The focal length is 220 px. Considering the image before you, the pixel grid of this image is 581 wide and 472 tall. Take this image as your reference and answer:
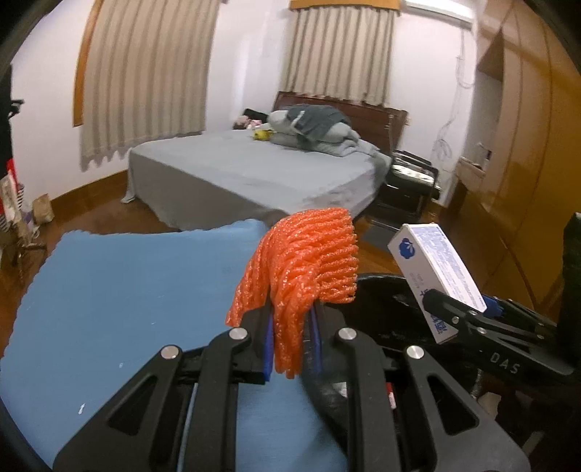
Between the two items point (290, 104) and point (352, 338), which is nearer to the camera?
point (352, 338)

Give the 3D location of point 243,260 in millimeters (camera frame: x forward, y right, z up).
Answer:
(427, -97, -43)

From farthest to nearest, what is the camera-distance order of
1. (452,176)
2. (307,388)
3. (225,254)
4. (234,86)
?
(234,86)
(452,176)
(225,254)
(307,388)

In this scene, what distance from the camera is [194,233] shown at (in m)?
0.477

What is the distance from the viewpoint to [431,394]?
44 millimetres

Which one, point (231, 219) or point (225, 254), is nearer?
point (225, 254)

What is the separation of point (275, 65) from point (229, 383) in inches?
142.48

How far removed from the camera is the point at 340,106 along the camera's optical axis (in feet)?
7.744

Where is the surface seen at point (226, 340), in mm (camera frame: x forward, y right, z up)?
(71, -24, -37)

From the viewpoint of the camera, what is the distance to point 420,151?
2.118 metres

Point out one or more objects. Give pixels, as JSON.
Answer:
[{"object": "soft orange foam fruit net", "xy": [309, 261]}]

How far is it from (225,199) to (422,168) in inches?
57.17

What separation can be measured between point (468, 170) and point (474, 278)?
1.179 m

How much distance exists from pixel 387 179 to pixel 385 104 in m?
1.193

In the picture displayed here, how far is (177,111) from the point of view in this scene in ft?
6.720

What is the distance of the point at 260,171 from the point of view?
1.064m

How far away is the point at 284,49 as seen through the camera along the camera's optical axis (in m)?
2.351

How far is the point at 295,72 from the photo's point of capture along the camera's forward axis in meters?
2.421
